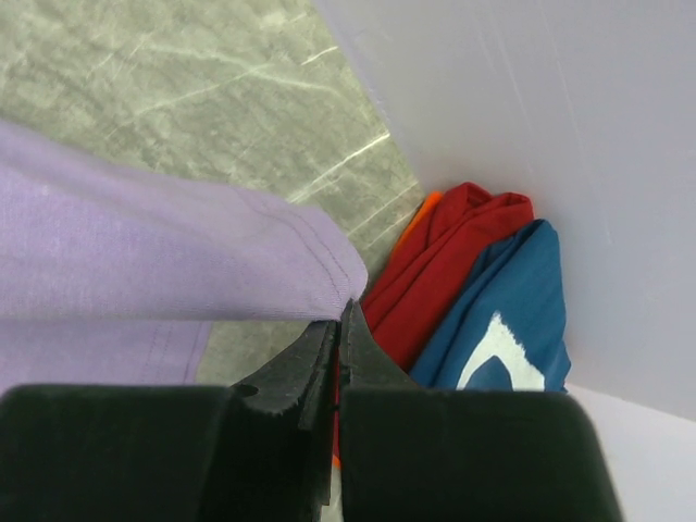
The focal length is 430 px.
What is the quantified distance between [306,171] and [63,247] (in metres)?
0.133

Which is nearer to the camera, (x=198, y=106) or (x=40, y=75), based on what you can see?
(x=40, y=75)

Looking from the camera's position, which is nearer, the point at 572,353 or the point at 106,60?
the point at 106,60

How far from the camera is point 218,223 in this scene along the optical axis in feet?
0.703

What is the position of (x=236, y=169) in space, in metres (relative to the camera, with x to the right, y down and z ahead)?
(-0.065, -0.048, 0.230)

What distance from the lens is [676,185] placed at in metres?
0.229

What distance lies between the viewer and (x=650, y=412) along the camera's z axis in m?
0.423

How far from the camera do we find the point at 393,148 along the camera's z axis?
1.019 feet

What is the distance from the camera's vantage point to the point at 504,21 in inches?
8.20

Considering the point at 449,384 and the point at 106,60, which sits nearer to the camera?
the point at 106,60

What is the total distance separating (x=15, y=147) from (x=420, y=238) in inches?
8.78

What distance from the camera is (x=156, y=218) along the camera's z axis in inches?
7.74

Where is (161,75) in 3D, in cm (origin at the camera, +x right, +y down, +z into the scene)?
(-9.2, -8.6, 19.9)

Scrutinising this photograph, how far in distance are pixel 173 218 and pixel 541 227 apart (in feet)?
0.737

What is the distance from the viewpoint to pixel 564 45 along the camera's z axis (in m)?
0.202

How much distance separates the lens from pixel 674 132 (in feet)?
0.679

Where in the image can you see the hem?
(339, 256)

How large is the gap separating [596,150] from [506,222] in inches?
2.92
